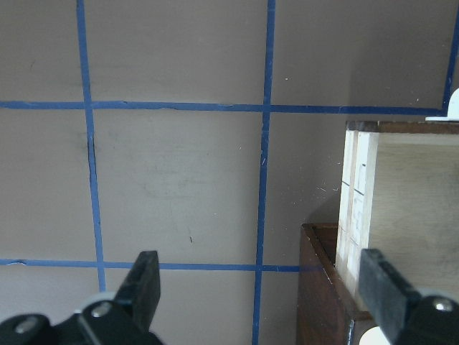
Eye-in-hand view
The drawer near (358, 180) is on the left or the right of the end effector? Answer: Right.
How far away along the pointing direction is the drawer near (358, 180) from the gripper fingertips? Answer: Approximately 6.3 inches.
